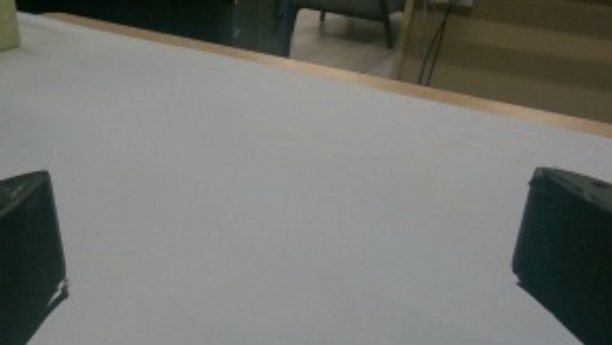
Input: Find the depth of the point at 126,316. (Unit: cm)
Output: 17.8 centimetres.
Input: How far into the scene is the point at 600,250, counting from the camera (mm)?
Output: 76 millimetres.
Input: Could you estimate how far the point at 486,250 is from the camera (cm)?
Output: 24.6 centimetres.
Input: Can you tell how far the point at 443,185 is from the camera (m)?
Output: 0.302 metres.
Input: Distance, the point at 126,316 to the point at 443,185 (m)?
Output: 0.208 metres.
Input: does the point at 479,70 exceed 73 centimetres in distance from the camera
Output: Yes.
